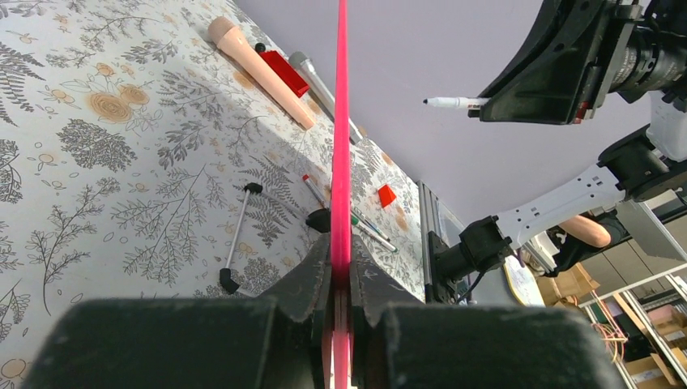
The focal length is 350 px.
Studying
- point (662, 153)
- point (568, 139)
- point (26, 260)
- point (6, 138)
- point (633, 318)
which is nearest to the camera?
point (26, 260)

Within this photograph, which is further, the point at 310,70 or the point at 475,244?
the point at 310,70

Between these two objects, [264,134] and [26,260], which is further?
[264,134]

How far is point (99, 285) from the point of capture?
0.853 feet

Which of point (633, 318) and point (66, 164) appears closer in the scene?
point (66, 164)

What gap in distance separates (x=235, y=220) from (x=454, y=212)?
0.767 m

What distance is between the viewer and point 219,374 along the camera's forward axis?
1.20 inches

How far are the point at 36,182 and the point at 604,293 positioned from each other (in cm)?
451.9

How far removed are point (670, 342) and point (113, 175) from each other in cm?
462.6

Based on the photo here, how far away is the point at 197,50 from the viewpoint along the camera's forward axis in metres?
0.540

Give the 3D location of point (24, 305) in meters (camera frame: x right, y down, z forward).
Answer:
(-0.207, 0.070, 0.223)

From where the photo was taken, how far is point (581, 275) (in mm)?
2872

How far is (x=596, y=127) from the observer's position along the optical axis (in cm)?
82.7

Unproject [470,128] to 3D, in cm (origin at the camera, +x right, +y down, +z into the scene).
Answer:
(31.3, -17.5, 87.0)

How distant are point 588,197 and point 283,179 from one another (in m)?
0.484

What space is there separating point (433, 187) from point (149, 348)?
987 millimetres

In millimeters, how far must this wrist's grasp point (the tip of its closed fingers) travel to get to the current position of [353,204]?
469

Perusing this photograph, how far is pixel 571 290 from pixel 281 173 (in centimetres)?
321.5

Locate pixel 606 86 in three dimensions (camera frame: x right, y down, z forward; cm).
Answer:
(22.2, -9.5, 29.2)

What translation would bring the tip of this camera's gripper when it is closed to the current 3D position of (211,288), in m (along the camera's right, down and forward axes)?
(-0.124, 0.066, 0.176)

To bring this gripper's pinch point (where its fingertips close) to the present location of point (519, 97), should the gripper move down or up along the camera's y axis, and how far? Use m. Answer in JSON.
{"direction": "up", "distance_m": 0.106}

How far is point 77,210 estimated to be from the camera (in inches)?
11.01

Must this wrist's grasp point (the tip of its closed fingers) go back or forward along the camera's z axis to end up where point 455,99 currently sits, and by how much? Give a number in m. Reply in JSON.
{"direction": "forward", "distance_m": 0.145}

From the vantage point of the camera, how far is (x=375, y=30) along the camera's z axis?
0.774 m

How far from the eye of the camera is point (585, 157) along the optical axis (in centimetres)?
87.3

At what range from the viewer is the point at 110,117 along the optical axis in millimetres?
353

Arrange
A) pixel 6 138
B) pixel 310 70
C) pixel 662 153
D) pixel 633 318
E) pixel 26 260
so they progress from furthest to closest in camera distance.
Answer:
pixel 633 318 → pixel 310 70 → pixel 662 153 → pixel 6 138 → pixel 26 260
